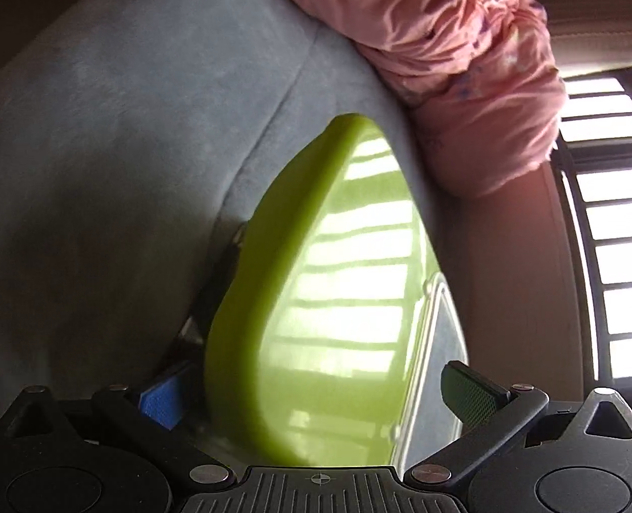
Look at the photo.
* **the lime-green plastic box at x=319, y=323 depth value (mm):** 155
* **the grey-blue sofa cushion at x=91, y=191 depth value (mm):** 213
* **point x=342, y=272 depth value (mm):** 177
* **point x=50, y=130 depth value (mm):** 185
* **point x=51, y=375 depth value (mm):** 173
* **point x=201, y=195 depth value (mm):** 300
